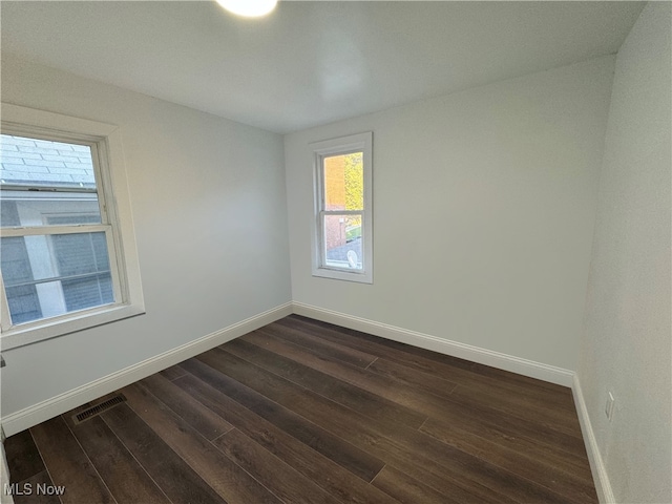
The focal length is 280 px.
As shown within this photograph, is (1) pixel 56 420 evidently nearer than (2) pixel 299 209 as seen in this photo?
Yes

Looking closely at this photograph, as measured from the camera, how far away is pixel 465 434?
1794 mm

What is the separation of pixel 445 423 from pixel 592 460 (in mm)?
745

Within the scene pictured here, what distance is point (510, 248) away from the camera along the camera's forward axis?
2.29 meters

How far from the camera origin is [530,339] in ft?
7.57

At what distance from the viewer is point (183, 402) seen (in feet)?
7.06

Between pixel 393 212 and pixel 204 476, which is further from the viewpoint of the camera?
pixel 393 212

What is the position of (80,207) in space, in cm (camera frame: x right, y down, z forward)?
(-194, -34, 214)

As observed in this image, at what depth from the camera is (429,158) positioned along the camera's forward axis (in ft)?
8.42

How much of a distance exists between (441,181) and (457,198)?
0.21 m

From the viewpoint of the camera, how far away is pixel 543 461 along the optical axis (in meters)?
1.58

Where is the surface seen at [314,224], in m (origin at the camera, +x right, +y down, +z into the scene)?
(-0.27, -0.35, 3.50)

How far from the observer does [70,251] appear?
6.90ft

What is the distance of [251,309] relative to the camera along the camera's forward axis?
132 inches

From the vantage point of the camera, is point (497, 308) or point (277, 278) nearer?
point (497, 308)

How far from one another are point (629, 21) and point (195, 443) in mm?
3405

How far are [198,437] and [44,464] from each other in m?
0.82

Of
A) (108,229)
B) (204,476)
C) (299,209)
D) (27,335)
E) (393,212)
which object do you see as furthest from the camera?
(299,209)

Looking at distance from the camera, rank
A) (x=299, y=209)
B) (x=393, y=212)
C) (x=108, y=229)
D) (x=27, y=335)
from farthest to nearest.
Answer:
1. (x=299, y=209)
2. (x=393, y=212)
3. (x=108, y=229)
4. (x=27, y=335)

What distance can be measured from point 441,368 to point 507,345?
59 cm

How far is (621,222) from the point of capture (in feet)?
4.82

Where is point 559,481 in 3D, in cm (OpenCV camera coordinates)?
(116, 119, 147)

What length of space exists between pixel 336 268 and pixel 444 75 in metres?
2.22
